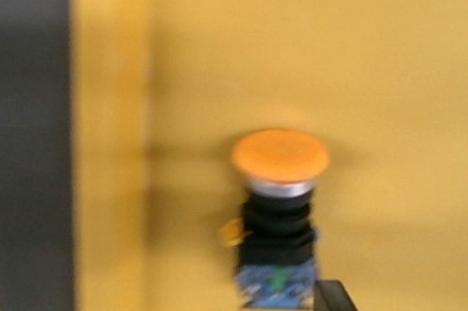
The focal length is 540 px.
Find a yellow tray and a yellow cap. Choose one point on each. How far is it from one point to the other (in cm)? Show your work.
Yellow tray: pixel (417, 17), depth ~ 21.8 cm
Yellow cap: pixel (277, 155), depth ~ 22.1 cm
Difference across the image ~ 8.0 cm
Depth difference = 22.1 - 21.8 = 0.3 cm
Total distance = sqrt(difference across the image**2 + depth difference**2) = sqrt(8.0**2 + 0.3**2) = 8.0 cm
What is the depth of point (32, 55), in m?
0.24
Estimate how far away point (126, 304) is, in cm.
26.4
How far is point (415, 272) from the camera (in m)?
0.26
